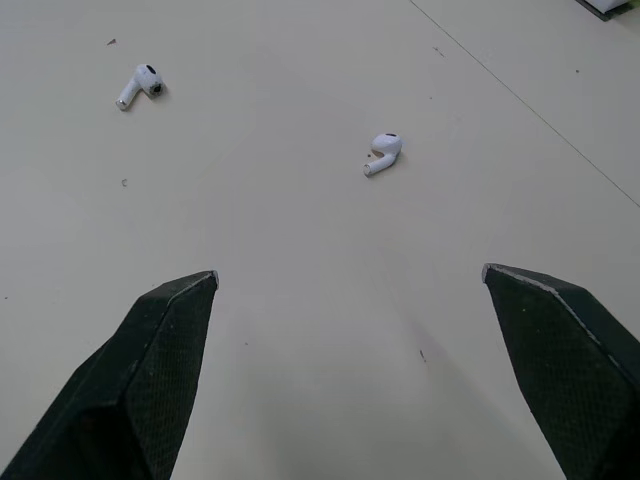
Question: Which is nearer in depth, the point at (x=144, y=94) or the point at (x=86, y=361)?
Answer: the point at (x=86, y=361)

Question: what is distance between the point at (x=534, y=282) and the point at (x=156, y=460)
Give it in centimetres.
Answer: 7.9 centimeters

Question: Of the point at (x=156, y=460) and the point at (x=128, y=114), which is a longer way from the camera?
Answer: the point at (x=128, y=114)

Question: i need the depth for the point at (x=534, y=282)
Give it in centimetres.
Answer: 8.0 centimeters

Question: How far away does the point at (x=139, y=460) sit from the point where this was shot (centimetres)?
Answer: 6.1 centimeters

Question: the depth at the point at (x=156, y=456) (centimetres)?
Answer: 6.5 centimeters

